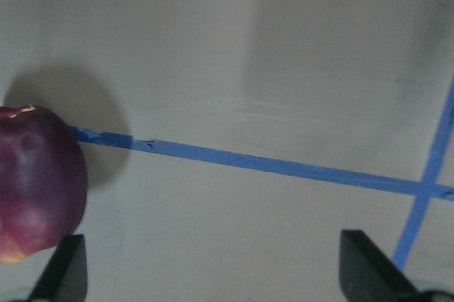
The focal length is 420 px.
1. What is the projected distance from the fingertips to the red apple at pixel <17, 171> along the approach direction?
Around 6.3 cm to go.
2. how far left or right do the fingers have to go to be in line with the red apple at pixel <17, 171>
Approximately 9.8 cm to the left.
